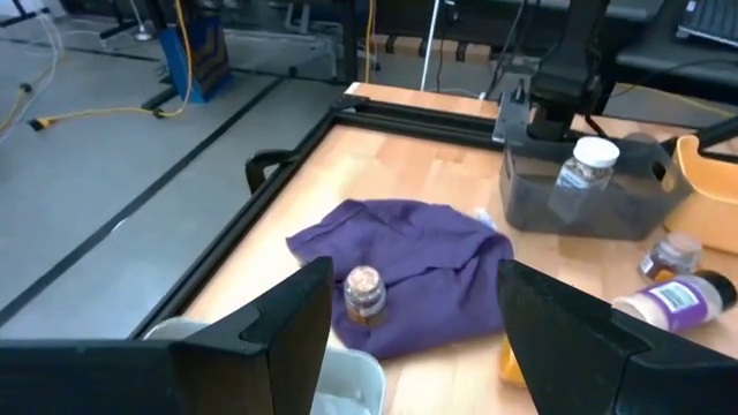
Query: Based on this photo, what's the distance between the point at (x=138, y=152) and the point at (x=185, y=211), in cm?
Result: About 69 centimetres apart.
Query: Distance of the point at (x=185, y=40) relative to the point at (x=546, y=360), in cm?
Result: roughly 272 centimetres
Query: Distance, the point at (x=78, y=95) to the point at (x=36, y=209), in cm?
Result: 132 centimetres or so.
Query: Which one's nearer, the point at (x=185, y=211) or the point at (x=546, y=360)?
Result: That's the point at (x=546, y=360).
Query: Which of the point at (x=36, y=209) and the point at (x=138, y=152) is at the greater distance from the camera?
Result: It would be the point at (x=138, y=152).
Query: From where this photo was taken, how far away is the point at (x=78, y=95), in cm?
Result: 268 centimetres, roughly.
